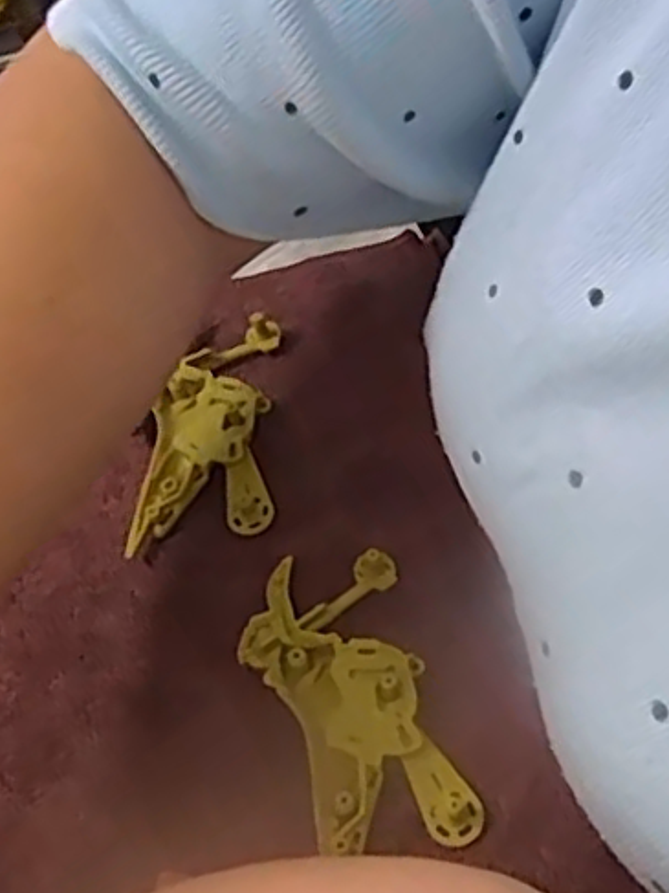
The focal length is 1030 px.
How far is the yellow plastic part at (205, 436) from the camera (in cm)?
38.4
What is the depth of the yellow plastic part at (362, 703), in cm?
31.4
